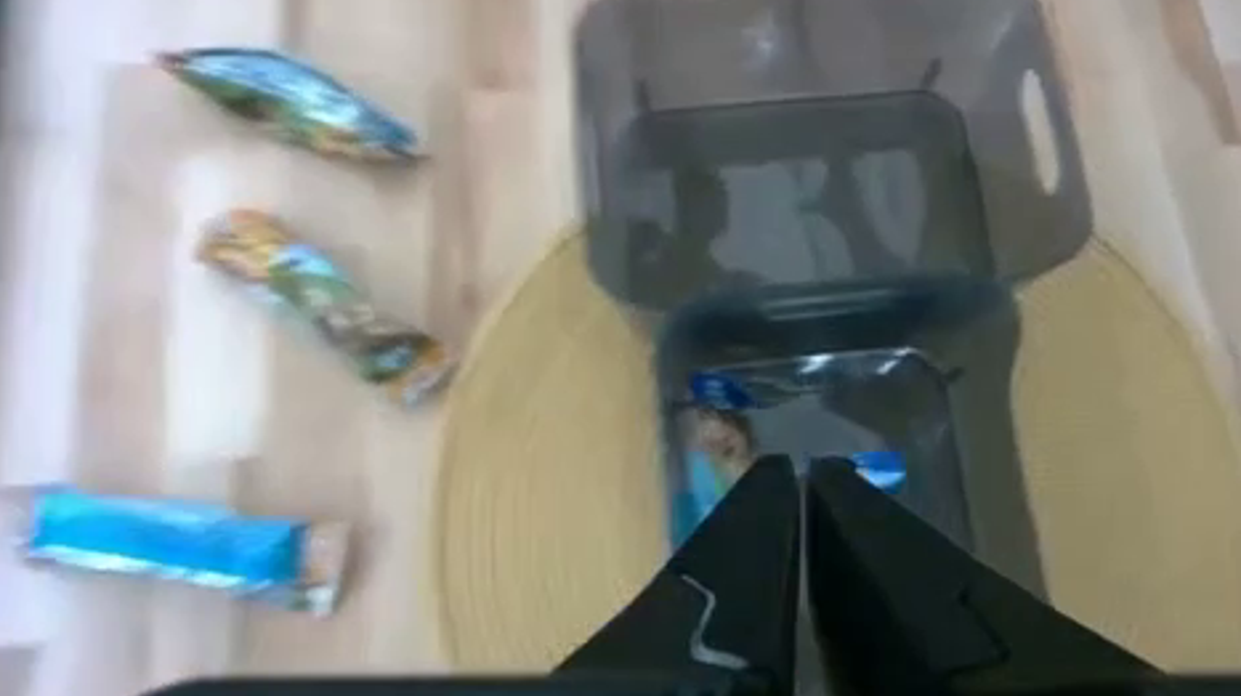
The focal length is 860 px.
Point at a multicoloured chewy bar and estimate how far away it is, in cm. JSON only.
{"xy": [251, 245], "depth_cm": 38.7}
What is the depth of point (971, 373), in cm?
37.5
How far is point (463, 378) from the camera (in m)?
0.39
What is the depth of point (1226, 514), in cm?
38.5
